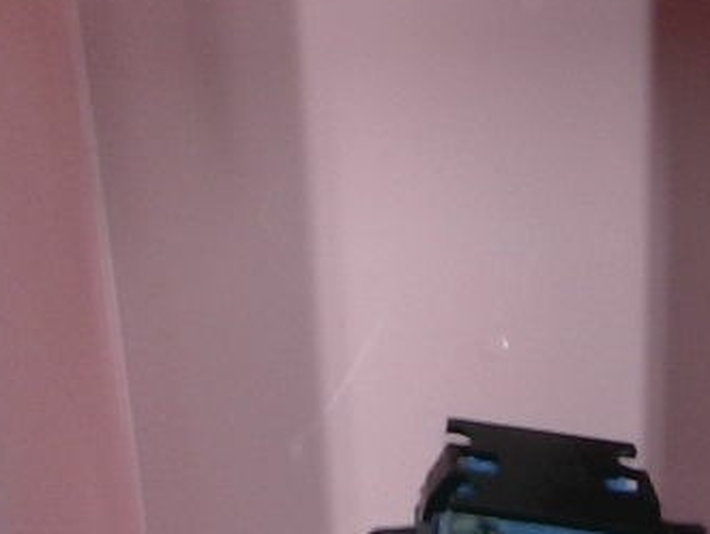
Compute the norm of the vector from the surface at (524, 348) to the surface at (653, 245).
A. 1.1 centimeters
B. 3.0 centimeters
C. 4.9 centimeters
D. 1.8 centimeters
C. 4.9 centimeters
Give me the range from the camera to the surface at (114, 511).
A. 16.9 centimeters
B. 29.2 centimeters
B. 29.2 centimeters
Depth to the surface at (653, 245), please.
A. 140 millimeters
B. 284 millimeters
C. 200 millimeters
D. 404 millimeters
B. 284 millimeters
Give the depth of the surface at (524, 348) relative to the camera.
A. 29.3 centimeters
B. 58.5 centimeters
A. 29.3 centimeters
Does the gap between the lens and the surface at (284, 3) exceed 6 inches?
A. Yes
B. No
A. Yes
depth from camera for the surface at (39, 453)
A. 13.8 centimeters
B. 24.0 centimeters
B. 24.0 centimeters
